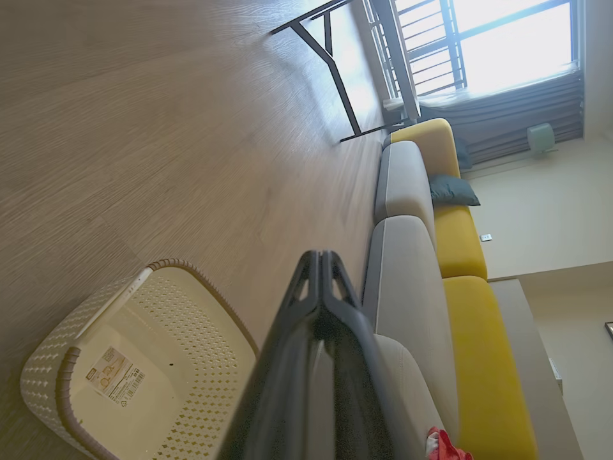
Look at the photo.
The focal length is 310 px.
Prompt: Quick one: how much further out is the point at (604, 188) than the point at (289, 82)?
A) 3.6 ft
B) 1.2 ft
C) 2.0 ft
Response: A

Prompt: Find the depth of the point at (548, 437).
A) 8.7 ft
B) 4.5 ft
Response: B

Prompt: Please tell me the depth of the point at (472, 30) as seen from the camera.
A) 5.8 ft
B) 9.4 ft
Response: B

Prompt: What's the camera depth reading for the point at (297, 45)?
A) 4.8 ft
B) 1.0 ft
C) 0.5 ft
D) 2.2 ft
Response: A

